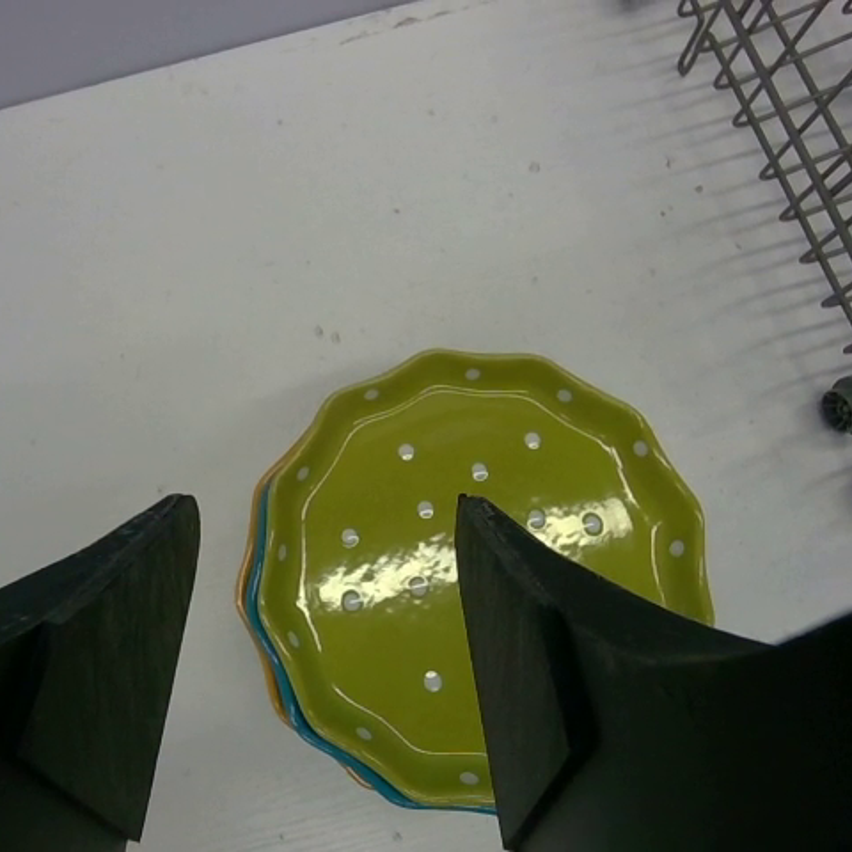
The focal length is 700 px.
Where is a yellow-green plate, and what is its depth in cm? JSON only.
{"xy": [359, 602], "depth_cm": 29.5}
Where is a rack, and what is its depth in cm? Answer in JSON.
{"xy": [817, 70], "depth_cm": 44.8}
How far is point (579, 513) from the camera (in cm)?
30.8
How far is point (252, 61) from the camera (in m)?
0.49
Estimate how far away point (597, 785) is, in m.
0.07
